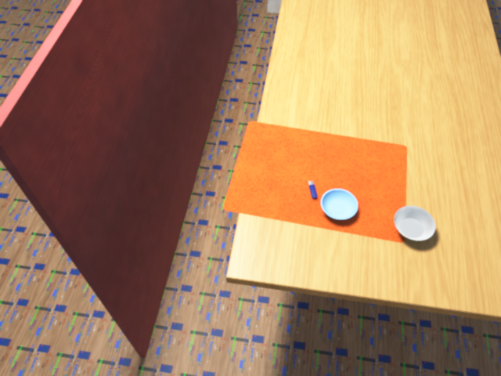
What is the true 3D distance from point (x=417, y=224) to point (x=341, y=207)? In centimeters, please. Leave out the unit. 18.1
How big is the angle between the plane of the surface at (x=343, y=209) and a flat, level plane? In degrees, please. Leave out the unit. 1
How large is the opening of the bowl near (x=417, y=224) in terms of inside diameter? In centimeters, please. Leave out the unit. 9.2
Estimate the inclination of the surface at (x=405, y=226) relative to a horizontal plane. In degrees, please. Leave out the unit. 0
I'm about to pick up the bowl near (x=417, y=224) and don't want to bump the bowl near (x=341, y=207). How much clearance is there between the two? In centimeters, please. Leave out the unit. 8.6
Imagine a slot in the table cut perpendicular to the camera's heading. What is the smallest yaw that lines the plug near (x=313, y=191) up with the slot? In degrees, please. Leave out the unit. 82
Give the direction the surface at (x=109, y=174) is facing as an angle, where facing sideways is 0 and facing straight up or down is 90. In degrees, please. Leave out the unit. 0
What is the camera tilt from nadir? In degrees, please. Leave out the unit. 36
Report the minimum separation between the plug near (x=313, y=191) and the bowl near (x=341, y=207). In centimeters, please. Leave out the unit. 1.7
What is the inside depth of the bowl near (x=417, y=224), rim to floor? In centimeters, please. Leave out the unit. 2.4
